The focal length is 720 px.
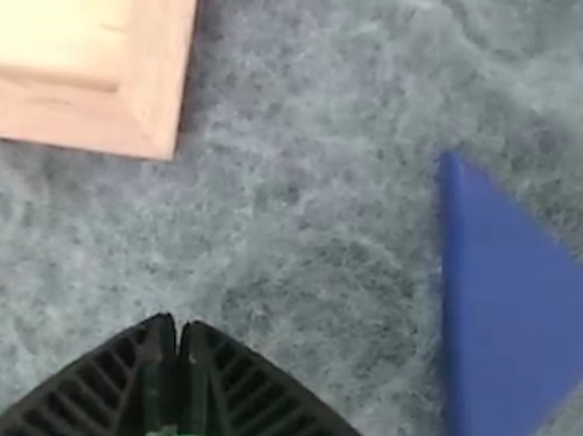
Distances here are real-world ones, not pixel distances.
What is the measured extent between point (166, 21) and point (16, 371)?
0.232 feet

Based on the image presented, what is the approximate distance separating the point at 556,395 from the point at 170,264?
0.253ft

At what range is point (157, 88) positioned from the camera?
0.392ft

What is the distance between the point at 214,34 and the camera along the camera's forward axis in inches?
5.05

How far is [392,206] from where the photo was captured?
140 millimetres

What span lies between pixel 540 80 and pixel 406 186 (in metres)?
0.032

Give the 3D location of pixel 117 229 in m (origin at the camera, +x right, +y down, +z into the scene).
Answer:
(-0.032, 0.002, 0.131)

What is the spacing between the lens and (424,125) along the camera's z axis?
0.139 meters

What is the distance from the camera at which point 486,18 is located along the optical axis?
137 millimetres

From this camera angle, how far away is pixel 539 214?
0.478 ft

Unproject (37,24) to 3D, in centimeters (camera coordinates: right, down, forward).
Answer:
(-4.3, -3.3, 12.1)

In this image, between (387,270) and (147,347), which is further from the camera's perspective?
(387,270)

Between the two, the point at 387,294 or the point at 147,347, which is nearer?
the point at 147,347

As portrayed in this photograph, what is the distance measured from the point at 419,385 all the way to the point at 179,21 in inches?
3.34

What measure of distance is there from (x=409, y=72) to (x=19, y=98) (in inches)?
2.75

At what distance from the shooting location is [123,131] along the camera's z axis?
12.0 cm

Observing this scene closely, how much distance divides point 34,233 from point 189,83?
0.130 ft

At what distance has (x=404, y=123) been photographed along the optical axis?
13.8 cm

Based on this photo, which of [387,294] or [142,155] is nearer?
[142,155]

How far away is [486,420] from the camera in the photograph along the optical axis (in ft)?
0.461

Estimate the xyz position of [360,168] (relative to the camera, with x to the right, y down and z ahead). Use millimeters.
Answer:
(13, -9, 138)
